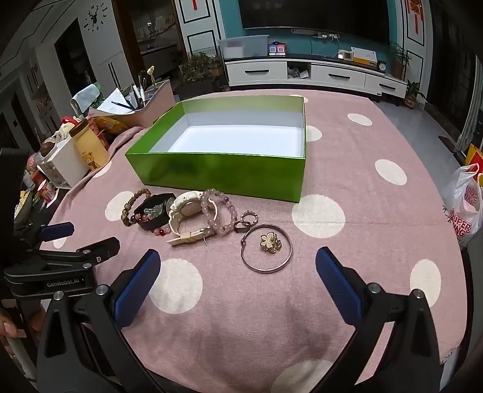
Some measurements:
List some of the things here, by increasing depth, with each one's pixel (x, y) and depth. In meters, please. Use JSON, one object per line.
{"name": "gold flower brooch", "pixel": [270, 242], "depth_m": 0.198}
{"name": "white wristwatch", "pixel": [187, 204], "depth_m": 0.227}
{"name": "silver ring", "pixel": [247, 225], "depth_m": 0.228}
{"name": "pink bead bracelet", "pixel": [215, 195], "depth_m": 0.238}
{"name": "brown bead bracelet", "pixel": [127, 222], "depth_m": 0.254}
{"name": "green cardboard box", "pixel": [254, 146], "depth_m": 0.335}
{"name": "white tv cabinet", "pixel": [333, 73], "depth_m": 1.358}
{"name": "potted plant", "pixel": [198, 73], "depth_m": 1.654}

